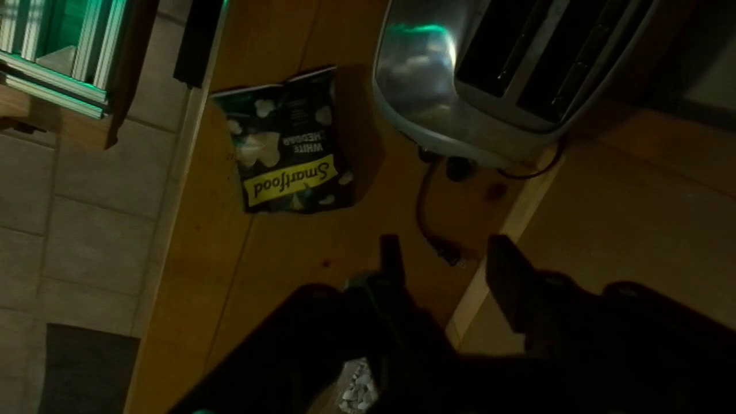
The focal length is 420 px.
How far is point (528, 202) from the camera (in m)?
0.521
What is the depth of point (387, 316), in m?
0.101
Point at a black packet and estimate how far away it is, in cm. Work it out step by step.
Location: (295, 171)
Opposite edges: (274, 84), (303, 213)
Size in the image = √((303 - 274)² + (213 - 84)²) = 132 px
Real size ≈ 13.8 cm
Depth = focal length · real size / size in the image = 420 · 13.8 / 132 = 43.9 cm
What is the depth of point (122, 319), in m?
1.552
